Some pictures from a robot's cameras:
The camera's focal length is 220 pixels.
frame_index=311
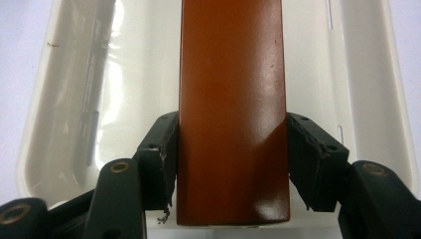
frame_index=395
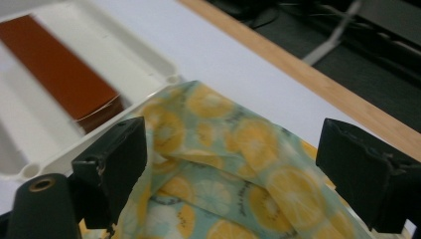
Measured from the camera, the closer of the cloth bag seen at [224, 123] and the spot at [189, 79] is the cloth bag seen at [224, 123].
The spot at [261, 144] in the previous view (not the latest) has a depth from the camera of 8 cm.
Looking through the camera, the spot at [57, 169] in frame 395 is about 20 cm away.
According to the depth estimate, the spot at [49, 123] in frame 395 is 25 cm from the camera.
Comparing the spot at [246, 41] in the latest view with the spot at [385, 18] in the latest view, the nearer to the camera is the spot at [246, 41] in the latest view.
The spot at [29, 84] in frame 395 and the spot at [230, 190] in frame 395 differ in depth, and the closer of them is the spot at [230, 190] in frame 395.
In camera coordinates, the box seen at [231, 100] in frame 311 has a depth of 8 cm.
